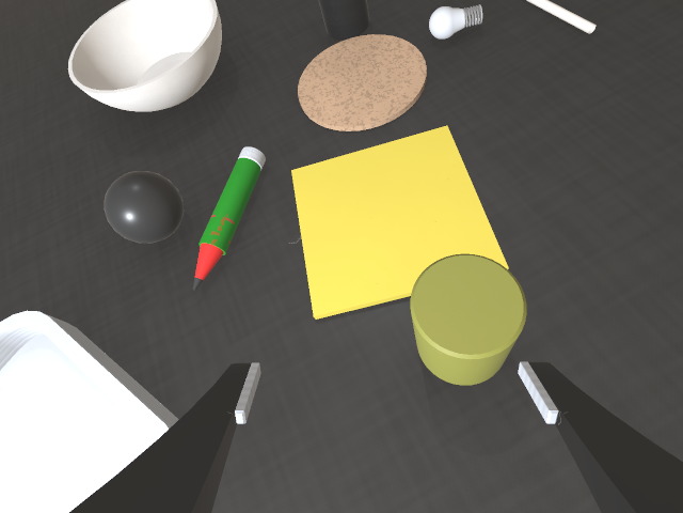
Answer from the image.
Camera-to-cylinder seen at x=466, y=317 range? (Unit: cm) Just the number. 14.7
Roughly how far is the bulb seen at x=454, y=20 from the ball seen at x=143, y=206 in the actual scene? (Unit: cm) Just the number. 23.0
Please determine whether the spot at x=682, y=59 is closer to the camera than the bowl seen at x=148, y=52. Yes
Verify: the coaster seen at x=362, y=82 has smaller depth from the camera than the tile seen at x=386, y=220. No
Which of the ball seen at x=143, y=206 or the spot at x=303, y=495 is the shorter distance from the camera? spot at x=303, y=495
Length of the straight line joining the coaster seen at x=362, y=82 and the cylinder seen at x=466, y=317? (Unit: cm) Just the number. 19.7
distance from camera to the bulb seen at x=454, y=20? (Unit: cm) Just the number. 27.5
